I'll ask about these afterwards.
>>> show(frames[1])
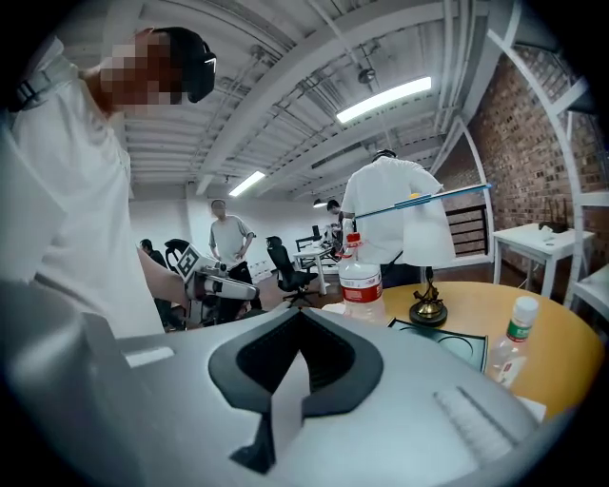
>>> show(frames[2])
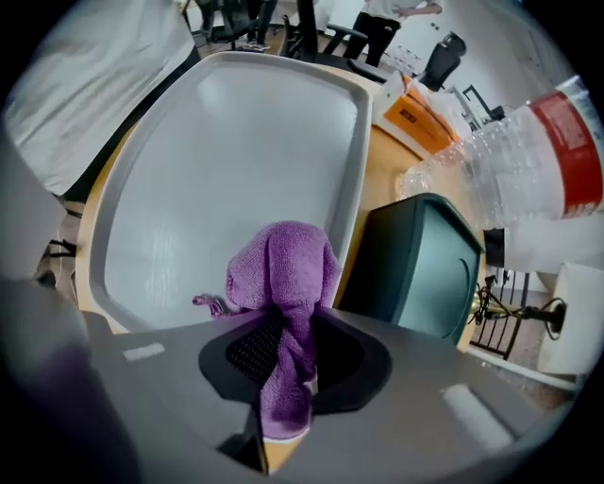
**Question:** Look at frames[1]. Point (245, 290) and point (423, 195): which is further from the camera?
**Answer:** point (423, 195)

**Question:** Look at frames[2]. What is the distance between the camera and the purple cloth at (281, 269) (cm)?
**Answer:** 9.3 cm

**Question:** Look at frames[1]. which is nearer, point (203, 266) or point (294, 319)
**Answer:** point (294, 319)

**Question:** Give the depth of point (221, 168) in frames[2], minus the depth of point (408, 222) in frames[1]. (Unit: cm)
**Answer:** -21.4 cm

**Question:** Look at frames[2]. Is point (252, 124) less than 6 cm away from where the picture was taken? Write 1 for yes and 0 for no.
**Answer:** 0

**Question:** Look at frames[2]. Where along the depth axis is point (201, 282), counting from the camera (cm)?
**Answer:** 12.3 cm

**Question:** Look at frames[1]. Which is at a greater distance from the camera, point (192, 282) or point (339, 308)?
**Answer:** point (339, 308)

